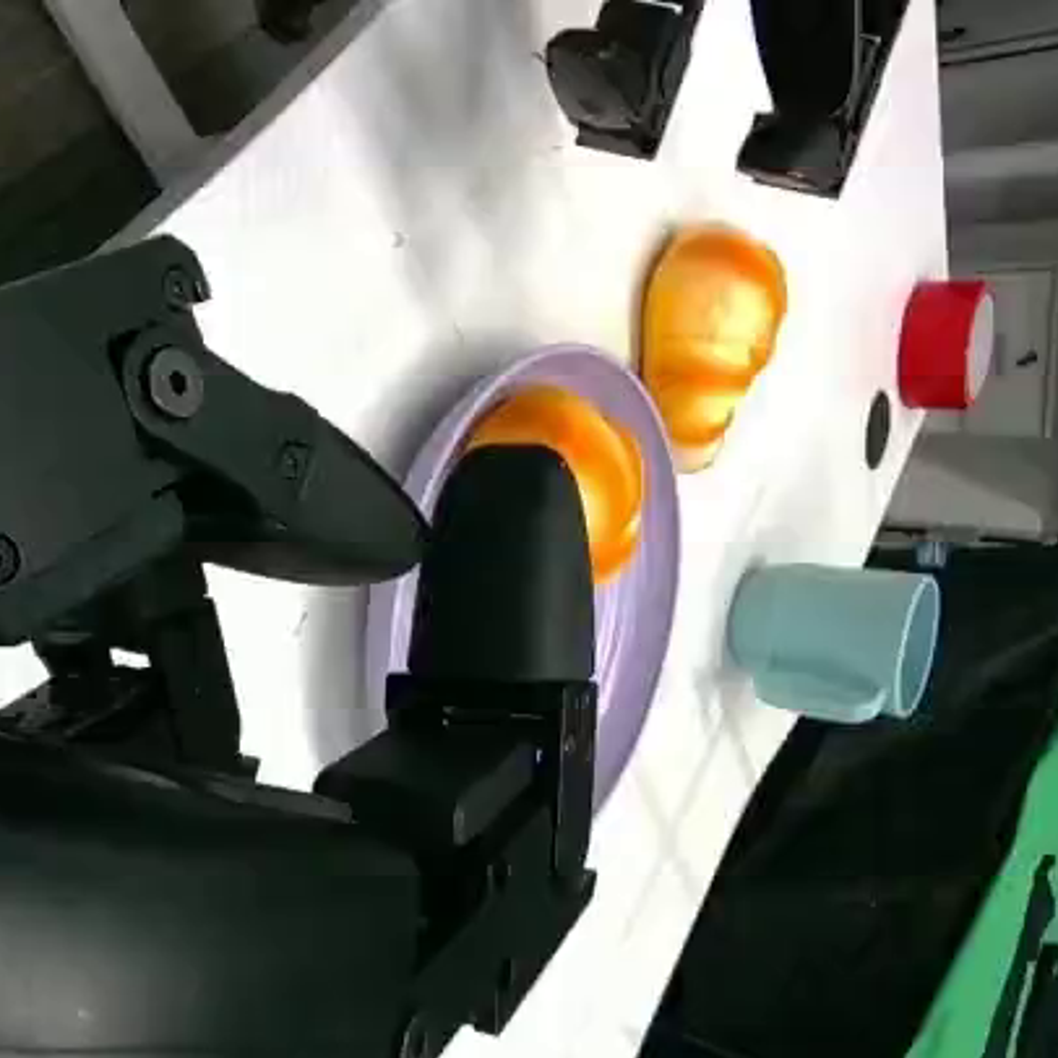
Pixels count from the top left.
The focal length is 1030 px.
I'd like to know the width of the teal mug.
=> 11.0 centimeters
